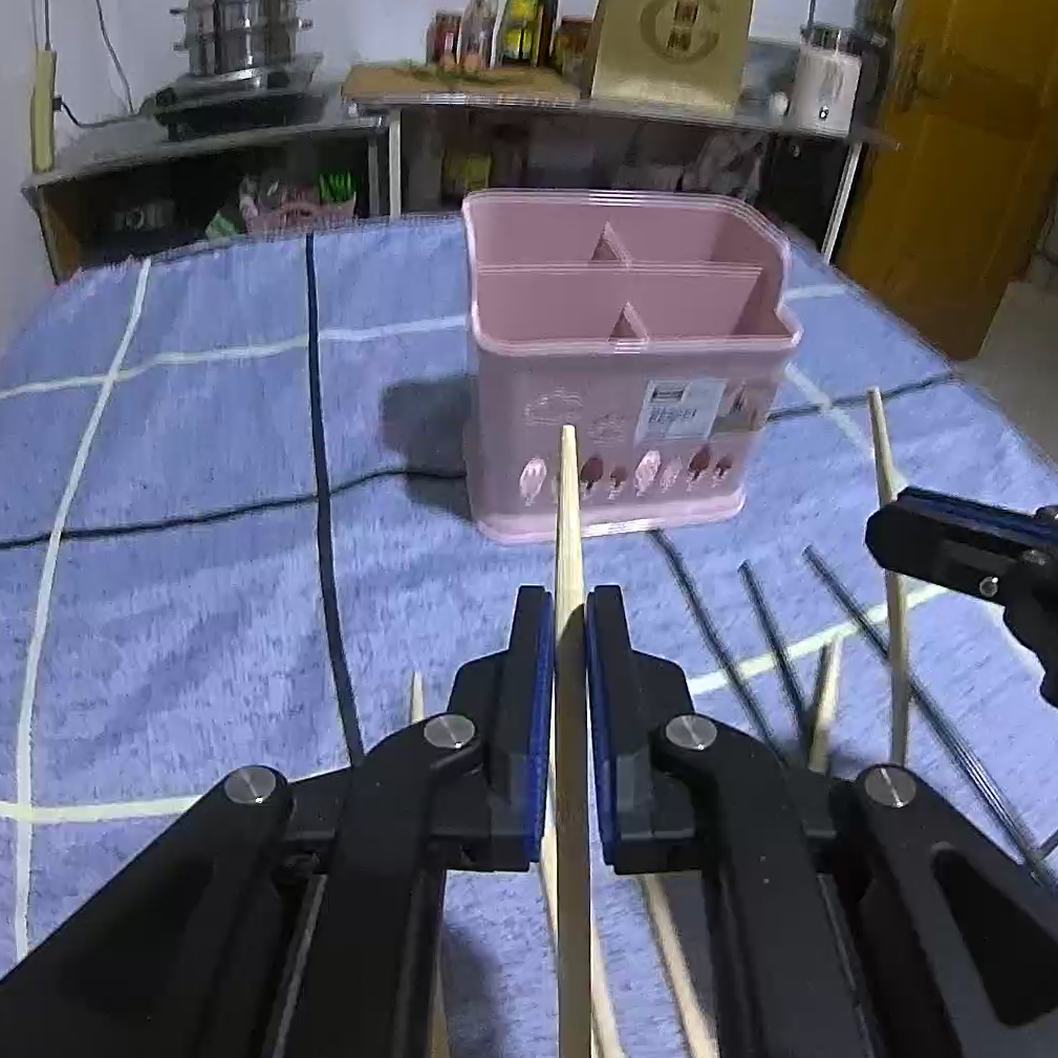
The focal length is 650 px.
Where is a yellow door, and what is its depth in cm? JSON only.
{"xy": [970, 51], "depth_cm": 119.8}
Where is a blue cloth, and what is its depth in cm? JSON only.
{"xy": [163, 544], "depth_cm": 27.7}
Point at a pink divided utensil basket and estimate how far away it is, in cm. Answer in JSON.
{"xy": [629, 376], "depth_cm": 26.8}
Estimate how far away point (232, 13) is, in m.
0.891
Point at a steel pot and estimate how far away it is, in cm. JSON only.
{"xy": [246, 20], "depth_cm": 91.4}
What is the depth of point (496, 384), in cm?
26.1
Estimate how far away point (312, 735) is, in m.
0.221
